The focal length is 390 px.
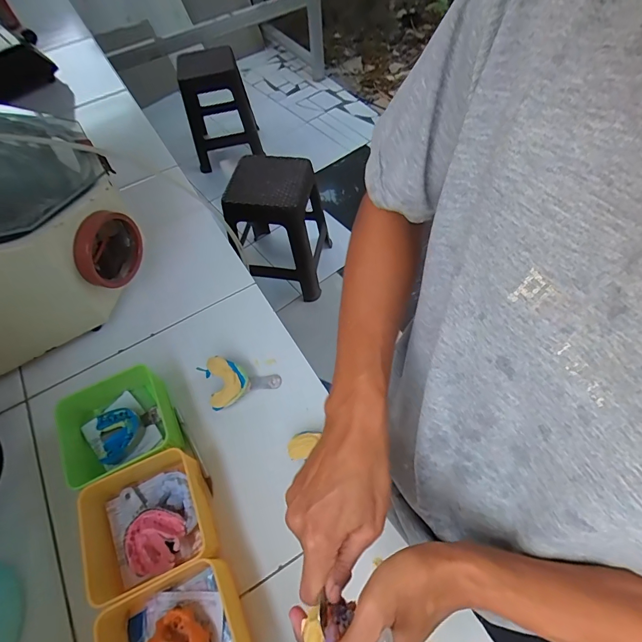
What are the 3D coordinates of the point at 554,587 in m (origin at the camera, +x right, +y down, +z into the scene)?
(0.155, 0.178, 0.261)

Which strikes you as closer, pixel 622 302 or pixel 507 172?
pixel 622 302

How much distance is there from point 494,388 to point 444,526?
18.9 centimetres

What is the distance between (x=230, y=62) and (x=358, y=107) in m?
0.813

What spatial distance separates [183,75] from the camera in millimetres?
1891

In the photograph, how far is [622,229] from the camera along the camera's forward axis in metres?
0.158

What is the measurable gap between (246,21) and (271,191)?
135.4 cm

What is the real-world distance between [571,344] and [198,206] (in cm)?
73.0

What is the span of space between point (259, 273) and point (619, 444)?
138.4cm

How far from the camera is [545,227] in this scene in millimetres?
188

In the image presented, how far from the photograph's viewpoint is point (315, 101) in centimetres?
229.1

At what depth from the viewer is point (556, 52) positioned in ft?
0.590

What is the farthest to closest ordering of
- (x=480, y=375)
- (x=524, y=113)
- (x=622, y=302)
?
(x=480, y=375)
(x=524, y=113)
(x=622, y=302)

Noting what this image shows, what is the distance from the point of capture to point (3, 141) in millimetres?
578

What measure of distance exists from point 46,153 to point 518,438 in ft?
2.462

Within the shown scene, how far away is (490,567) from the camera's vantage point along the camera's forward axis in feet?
0.882

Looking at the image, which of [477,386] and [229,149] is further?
[229,149]

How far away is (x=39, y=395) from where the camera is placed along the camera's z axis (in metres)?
0.613

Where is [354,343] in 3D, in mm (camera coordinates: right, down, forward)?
(29, 20, 338)

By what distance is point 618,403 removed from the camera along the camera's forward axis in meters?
0.178

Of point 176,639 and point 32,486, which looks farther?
point 32,486

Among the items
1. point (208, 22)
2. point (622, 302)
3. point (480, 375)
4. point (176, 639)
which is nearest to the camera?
point (622, 302)

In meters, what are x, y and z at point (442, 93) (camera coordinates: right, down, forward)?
(0.085, -0.159, 0.273)
